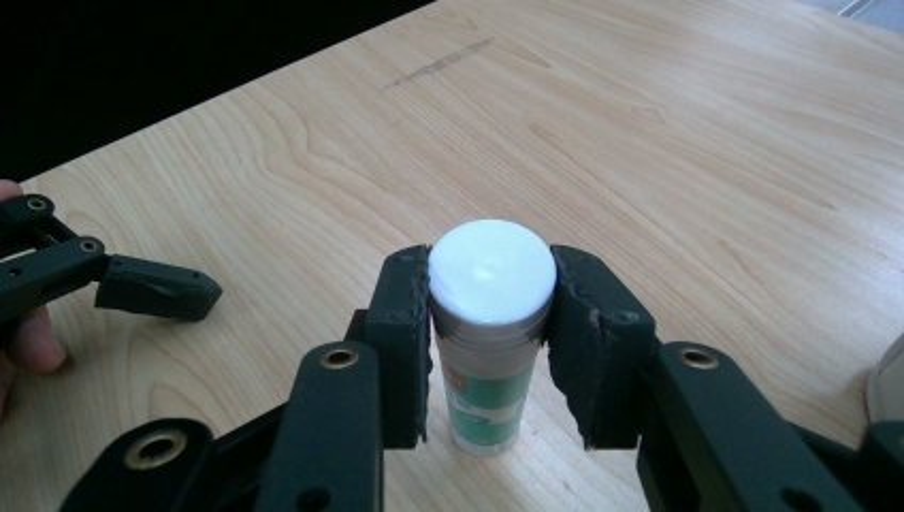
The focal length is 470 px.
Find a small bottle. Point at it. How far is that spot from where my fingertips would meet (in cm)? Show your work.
Where the fingertips would meet: pixel (487, 282), depth ≈ 11.2 cm
Small bottle: pixel (491, 259), depth ≈ 8.1 cm
Ahead = object depth − fingertip depth = 8.1 − 11.2 = -3.1 cm
Right of the fingertips ≈ -0.2 cm
Down from the fingertips ≈ -0.6 cm
Straight-line distance = √(ahead² + right² + down²) = √((-3.1)² + (-0.2)² + (-0.6)²) = 3.2 cm
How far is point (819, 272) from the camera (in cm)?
19.7
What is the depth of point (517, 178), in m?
0.24
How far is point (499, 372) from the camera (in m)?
0.09
